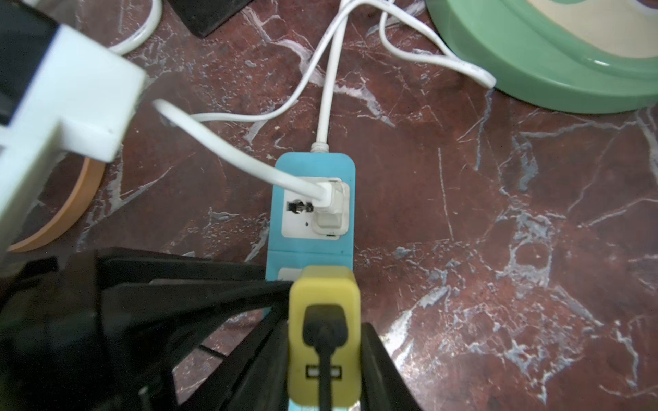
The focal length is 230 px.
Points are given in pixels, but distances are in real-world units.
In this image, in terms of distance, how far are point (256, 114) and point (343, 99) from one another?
0.07 meters

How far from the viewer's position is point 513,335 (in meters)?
0.14

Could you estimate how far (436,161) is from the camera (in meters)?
0.16

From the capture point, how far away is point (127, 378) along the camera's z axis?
62 millimetres

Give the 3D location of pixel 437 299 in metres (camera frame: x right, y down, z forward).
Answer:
(0.073, 0.058, 0.149)

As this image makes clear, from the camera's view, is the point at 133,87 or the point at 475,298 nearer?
the point at 133,87

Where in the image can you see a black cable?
(324, 384)

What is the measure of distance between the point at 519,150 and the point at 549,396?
0.467 feet

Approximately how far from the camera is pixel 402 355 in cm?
14.6

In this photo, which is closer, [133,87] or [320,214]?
[133,87]

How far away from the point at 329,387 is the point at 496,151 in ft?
0.56

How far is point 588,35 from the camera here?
13.9cm

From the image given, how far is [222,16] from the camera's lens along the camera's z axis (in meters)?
0.19

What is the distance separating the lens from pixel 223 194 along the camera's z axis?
0.17 m

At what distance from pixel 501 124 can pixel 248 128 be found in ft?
0.61

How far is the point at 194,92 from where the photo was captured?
18.8cm

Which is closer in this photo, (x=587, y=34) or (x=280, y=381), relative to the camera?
(x=280, y=381)

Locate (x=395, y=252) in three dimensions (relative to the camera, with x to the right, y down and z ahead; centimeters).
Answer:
(4.8, 3.1, 15.6)
